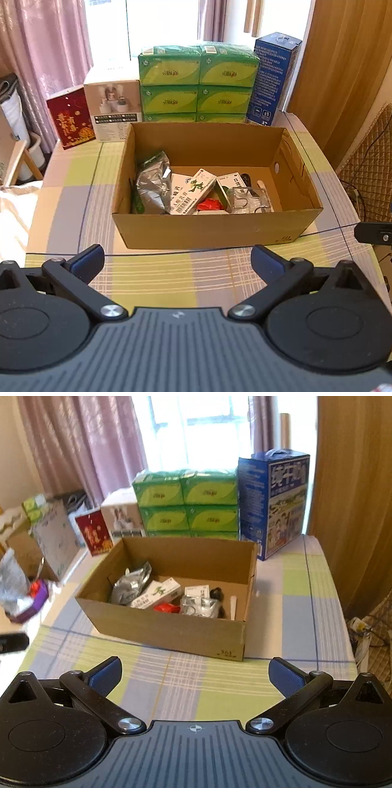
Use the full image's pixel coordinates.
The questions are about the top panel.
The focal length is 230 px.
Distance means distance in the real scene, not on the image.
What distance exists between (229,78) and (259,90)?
0.097 metres

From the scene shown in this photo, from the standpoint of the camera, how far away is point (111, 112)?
473 millimetres

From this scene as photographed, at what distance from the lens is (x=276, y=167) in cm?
50.2

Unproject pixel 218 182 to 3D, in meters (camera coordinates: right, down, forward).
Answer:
(0.045, -0.026, 0.459)

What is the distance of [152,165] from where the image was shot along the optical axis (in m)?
0.441

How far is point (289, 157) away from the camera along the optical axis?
427 millimetres

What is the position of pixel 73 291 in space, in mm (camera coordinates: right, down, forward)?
(-42, 34, 66)

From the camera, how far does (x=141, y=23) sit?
108.6 centimetres

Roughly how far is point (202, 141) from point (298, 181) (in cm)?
21.0

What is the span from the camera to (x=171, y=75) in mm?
423

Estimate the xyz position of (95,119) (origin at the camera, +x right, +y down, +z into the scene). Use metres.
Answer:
(-0.237, -0.181, 0.481)

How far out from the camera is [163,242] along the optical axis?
0.367m

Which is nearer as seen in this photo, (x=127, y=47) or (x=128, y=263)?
(x=128, y=263)

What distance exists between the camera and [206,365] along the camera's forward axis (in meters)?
0.041

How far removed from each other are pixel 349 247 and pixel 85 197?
23.49 inches

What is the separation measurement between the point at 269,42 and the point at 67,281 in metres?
0.546

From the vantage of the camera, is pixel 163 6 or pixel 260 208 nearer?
pixel 260 208

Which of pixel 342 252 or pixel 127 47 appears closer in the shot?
pixel 342 252

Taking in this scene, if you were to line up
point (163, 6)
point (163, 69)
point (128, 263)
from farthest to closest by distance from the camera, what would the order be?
1. point (163, 6)
2. point (163, 69)
3. point (128, 263)

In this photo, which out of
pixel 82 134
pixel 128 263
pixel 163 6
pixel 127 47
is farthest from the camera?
pixel 127 47

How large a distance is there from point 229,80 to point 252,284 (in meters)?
0.417

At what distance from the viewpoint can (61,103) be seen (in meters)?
0.411

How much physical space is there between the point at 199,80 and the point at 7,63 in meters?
1.324
